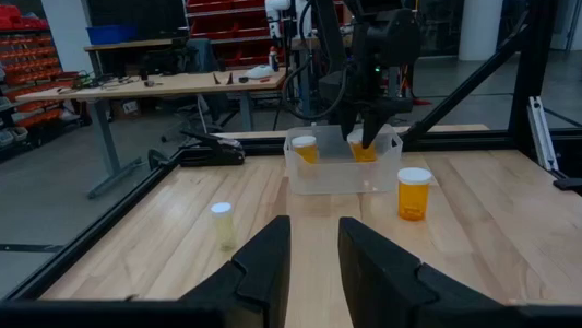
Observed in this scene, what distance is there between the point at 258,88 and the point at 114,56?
275.8 centimetres

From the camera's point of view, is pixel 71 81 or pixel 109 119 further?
pixel 109 119

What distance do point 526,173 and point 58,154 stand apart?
4.111 meters

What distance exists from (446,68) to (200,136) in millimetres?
5146

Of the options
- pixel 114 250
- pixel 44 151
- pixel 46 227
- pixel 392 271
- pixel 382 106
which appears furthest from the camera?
pixel 44 151

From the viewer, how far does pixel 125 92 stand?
223.1 cm

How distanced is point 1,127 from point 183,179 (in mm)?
4089

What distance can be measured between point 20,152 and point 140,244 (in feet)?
13.742

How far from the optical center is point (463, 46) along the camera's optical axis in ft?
16.403

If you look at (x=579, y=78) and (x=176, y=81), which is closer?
(x=176, y=81)

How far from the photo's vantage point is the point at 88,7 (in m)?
4.153

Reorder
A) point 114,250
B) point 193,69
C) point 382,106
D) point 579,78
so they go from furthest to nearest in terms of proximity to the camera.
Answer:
point 579,78 > point 193,69 > point 382,106 > point 114,250

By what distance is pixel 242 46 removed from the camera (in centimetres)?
364.5

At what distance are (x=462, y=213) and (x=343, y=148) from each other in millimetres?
276

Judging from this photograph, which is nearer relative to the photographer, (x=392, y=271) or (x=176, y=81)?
(x=392, y=271)

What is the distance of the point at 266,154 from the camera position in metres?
0.794

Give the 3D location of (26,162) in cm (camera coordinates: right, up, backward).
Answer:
(-262.9, 1.6, -346.6)

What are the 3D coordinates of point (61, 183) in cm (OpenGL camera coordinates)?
(-190.9, -15.9, -290.2)

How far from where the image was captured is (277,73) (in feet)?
8.039

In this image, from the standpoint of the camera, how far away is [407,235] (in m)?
0.472

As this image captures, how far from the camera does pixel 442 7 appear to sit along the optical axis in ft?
16.382

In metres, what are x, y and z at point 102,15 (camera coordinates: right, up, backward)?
(-2.224, 1.741, -4.166)

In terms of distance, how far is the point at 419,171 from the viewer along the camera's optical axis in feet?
1.686
